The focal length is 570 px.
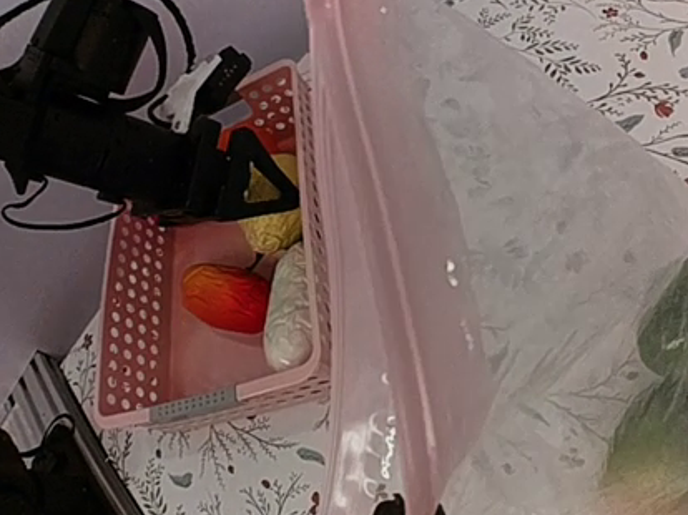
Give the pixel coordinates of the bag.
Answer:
[530, 168]

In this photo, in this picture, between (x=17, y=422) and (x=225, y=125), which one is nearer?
(x=225, y=125)

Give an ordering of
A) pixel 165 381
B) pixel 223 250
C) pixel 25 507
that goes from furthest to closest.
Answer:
pixel 223 250 > pixel 165 381 > pixel 25 507

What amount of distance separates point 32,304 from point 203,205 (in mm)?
363

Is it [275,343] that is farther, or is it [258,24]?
[258,24]

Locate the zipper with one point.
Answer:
[383, 301]

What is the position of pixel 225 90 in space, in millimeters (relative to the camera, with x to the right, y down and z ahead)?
(-93, -127, 416)

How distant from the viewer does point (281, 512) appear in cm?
39.3

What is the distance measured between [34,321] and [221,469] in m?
0.329

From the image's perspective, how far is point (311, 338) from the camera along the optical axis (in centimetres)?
36.7

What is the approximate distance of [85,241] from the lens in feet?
1.987

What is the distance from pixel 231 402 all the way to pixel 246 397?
12mm

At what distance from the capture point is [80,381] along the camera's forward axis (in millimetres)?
562

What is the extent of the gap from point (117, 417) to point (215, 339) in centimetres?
12.3

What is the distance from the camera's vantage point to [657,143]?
0.377m

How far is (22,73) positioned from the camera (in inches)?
11.82

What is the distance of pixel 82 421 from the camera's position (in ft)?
1.745

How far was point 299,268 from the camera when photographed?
41.6 cm

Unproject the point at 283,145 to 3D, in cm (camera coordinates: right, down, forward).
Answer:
(-6.0, -10.8, 54.2)
